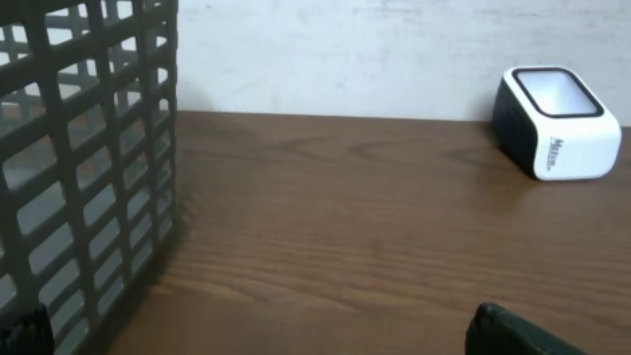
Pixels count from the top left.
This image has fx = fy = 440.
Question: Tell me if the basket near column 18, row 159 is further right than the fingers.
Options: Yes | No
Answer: No

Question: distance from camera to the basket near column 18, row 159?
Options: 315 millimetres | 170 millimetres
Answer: 170 millimetres

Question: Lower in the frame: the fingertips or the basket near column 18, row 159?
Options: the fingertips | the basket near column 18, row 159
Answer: the fingertips

